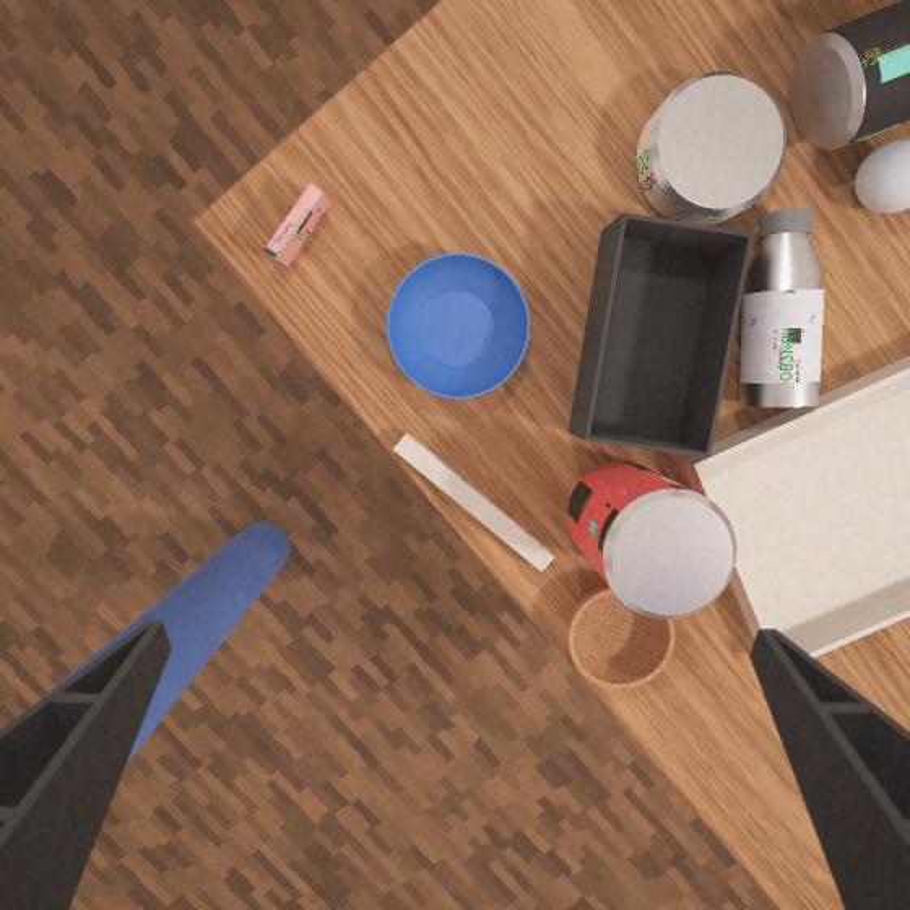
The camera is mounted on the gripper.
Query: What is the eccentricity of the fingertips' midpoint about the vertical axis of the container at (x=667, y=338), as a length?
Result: 15cm
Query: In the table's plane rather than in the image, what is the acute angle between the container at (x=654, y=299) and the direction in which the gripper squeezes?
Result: 82 degrees
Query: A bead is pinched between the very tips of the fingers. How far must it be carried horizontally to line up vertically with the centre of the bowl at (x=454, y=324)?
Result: 7cm
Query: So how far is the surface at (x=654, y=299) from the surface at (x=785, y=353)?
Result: 9cm
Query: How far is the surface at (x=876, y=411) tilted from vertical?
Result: 90 degrees
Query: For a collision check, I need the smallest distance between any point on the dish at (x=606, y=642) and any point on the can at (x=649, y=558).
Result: 1cm
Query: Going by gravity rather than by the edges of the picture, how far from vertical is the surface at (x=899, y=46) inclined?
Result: 83 degrees
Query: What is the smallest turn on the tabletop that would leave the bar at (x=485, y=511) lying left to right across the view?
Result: 40 degrees
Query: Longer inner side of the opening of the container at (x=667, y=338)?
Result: 13cm
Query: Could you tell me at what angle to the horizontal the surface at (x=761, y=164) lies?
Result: 0 degrees
